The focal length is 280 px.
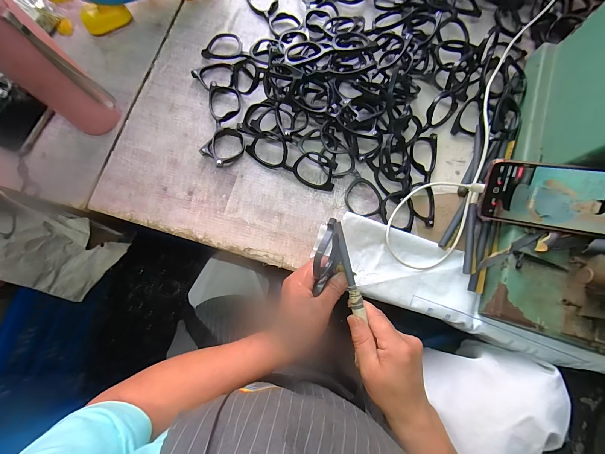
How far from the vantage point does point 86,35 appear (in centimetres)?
46.8

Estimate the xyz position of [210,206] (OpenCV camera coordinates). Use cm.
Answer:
(-13.3, -2.9, 40.6)

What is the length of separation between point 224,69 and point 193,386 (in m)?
0.45

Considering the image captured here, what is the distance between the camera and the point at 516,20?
0.47m

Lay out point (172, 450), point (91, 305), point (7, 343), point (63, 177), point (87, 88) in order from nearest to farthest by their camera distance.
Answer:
point (172, 450)
point (87, 88)
point (63, 177)
point (7, 343)
point (91, 305)

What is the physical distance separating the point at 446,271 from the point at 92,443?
40.3 cm

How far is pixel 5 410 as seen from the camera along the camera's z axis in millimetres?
750

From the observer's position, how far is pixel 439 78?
44.3cm

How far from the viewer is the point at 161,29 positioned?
46.5 centimetres

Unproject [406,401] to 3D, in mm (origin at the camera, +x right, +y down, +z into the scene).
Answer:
(97, 164, 263)

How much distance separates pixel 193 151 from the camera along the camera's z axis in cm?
42.3

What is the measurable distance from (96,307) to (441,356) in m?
1.03

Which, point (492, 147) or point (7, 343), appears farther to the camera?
point (7, 343)

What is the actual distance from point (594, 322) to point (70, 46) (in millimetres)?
843

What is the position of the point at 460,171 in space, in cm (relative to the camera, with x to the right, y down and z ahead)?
(23.9, -8.4, 42.5)

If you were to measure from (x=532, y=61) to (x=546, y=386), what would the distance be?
0.47m

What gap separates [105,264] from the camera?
75.2 cm

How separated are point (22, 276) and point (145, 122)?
1.702ft

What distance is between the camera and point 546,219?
0.34 meters

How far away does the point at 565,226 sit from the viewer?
33.8 centimetres

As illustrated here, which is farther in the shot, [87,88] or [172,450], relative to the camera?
[87,88]

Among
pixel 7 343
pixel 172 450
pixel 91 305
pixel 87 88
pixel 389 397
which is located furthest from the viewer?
pixel 91 305

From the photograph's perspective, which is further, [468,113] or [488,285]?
[468,113]
